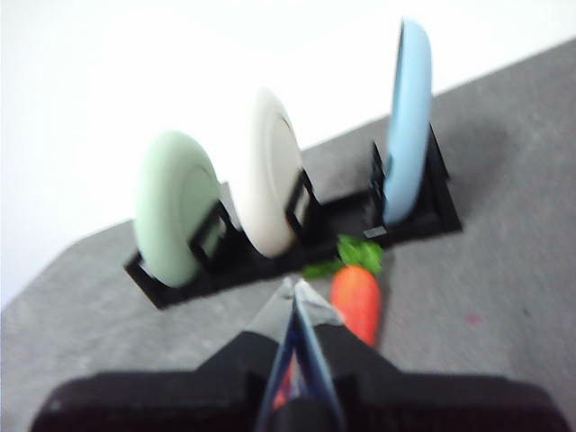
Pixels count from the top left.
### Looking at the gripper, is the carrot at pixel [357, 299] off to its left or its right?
Right

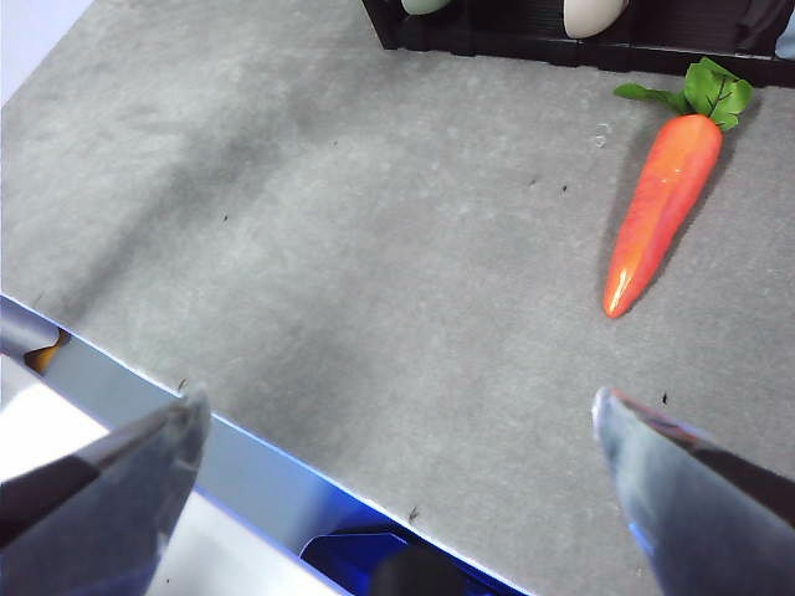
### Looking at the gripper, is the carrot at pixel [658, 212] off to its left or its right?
Right

